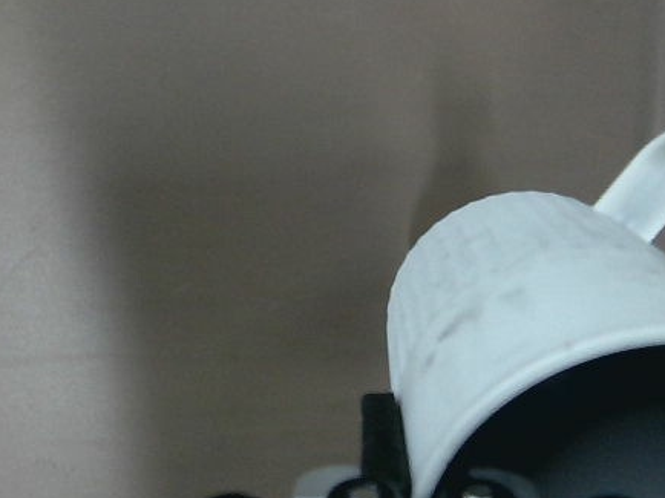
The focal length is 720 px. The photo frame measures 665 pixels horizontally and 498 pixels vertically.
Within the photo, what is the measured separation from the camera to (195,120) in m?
0.227

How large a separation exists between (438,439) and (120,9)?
16.4 cm

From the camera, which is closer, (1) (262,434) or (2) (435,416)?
(2) (435,416)

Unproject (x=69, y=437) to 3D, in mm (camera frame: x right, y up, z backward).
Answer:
(-93, -67, -259)

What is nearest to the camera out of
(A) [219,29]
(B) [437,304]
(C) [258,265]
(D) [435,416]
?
(D) [435,416]

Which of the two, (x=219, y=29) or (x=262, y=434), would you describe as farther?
(x=262, y=434)

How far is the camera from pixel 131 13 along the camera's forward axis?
0.712ft

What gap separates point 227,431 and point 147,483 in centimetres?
3.6

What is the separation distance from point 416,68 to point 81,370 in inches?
6.02

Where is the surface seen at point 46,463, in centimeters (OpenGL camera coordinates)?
(-10.2, -7.7, -26.2)

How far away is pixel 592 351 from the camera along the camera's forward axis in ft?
0.410

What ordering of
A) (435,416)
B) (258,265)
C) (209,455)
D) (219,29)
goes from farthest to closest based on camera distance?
(209,455) > (258,265) > (219,29) > (435,416)

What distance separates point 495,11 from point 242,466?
0.587 feet

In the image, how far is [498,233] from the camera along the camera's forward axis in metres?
0.171

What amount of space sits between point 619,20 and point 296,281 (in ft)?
0.437

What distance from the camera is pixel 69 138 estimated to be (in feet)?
0.749

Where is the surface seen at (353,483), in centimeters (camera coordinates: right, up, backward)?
(0.3, -3.7, -11.4)

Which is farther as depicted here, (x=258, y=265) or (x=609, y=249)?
(x=258, y=265)

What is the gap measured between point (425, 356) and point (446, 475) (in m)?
0.031

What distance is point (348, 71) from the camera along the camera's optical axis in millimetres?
223

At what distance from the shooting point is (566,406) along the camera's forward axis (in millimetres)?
191

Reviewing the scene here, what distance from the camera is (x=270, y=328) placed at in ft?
0.814

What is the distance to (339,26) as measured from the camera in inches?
8.61
